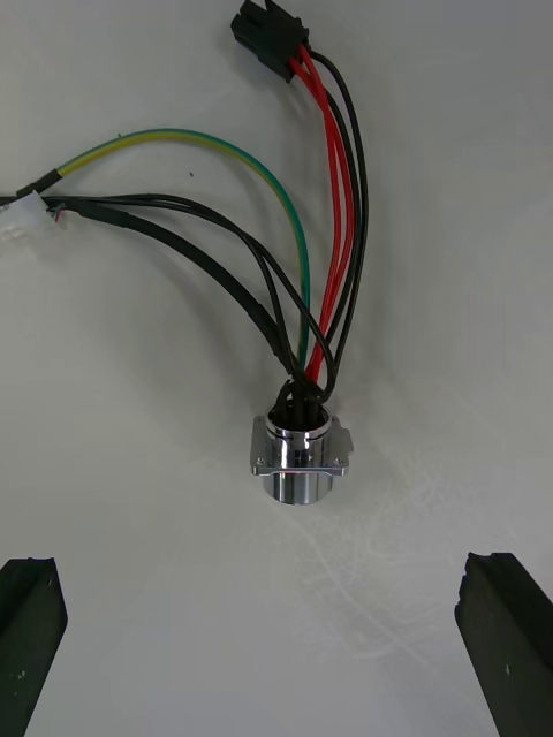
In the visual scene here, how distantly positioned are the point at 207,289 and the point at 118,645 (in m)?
0.152

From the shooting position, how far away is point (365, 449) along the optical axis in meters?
0.168

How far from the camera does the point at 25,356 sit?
0.177 meters

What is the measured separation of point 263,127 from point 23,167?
0.300ft

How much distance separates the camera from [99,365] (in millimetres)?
174

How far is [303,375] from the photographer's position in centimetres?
15.0

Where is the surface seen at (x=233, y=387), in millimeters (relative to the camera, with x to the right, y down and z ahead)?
(-15, 8, 171)

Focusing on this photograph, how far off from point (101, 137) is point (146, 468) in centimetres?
12.6

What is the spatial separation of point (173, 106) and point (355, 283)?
9.1cm

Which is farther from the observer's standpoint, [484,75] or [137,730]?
[137,730]

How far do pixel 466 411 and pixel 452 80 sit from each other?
11.5 centimetres

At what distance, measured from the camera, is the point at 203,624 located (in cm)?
18.2

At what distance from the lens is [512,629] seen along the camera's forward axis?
0.082 meters

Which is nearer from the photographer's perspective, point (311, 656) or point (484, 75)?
point (484, 75)

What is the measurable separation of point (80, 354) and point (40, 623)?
0.102 m

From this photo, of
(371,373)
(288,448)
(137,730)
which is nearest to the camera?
(288,448)

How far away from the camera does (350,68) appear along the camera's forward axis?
0.506ft

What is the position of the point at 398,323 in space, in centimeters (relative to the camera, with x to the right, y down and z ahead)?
(4.5, -1.6, 16.2)

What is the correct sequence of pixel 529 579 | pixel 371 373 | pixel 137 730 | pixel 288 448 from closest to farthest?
pixel 529 579
pixel 288 448
pixel 371 373
pixel 137 730

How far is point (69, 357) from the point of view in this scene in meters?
0.175

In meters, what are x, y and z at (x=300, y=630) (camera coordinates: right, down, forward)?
(0.011, 0.105, 0.178)

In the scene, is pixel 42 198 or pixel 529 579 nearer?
pixel 529 579

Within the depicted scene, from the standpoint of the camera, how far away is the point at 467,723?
175 millimetres
